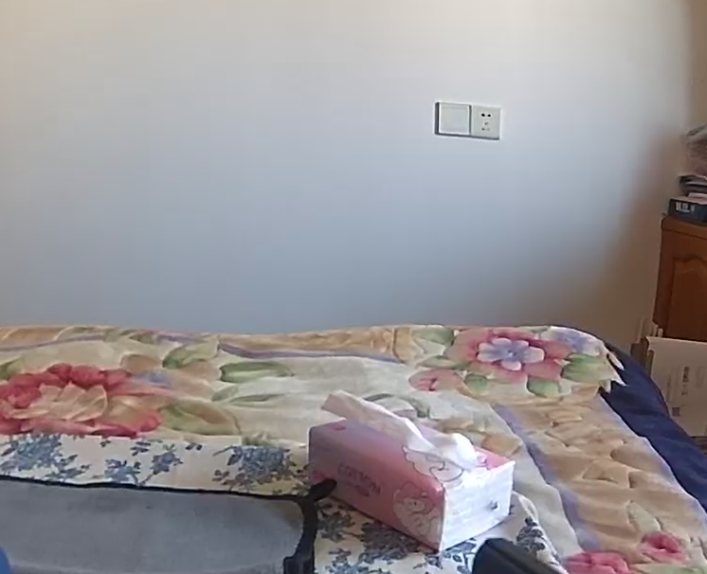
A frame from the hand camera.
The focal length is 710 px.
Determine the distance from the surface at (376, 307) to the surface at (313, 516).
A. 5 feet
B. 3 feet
A

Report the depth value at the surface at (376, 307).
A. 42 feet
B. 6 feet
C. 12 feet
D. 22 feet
B

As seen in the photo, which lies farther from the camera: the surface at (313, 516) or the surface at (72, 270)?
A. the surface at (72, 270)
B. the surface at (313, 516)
A

